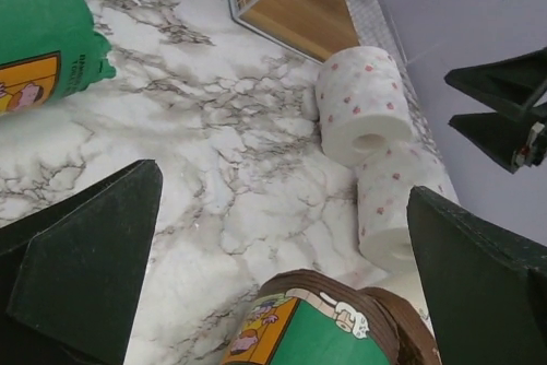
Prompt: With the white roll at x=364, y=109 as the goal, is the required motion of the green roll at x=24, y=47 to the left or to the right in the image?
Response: right

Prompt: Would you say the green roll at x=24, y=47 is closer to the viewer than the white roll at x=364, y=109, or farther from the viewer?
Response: closer

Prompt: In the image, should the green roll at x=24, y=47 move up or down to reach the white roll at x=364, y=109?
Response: down

